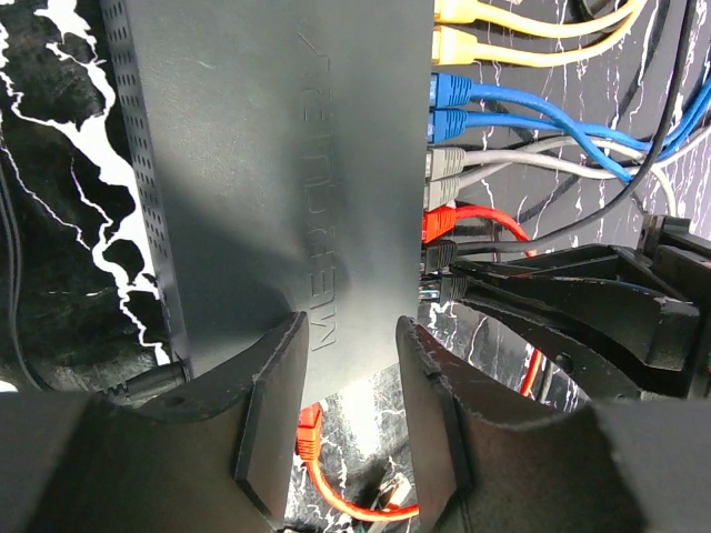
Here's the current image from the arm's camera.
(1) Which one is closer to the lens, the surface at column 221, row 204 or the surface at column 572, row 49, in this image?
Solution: surface at column 221, row 204
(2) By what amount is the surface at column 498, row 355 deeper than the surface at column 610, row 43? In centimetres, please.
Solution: 5.2
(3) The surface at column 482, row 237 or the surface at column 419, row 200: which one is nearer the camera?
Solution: surface at column 419, row 200
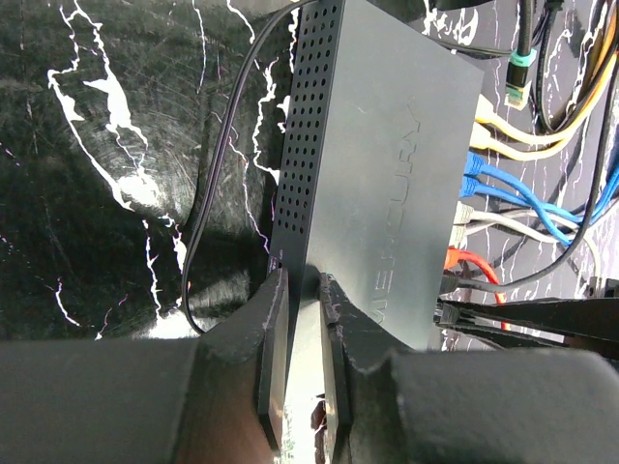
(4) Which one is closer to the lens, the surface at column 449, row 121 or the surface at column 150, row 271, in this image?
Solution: surface at column 150, row 271
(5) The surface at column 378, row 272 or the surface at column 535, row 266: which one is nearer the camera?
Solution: surface at column 378, row 272
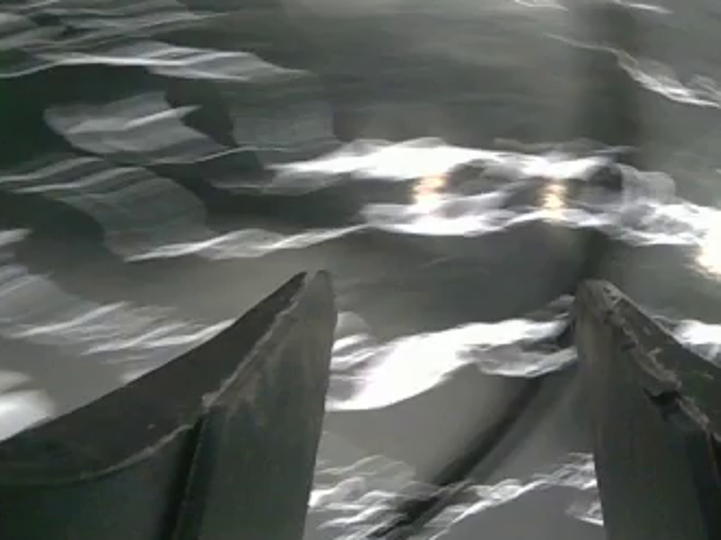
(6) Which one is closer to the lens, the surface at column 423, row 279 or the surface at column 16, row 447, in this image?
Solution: surface at column 16, row 447
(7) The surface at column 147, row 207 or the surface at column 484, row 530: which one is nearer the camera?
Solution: surface at column 147, row 207
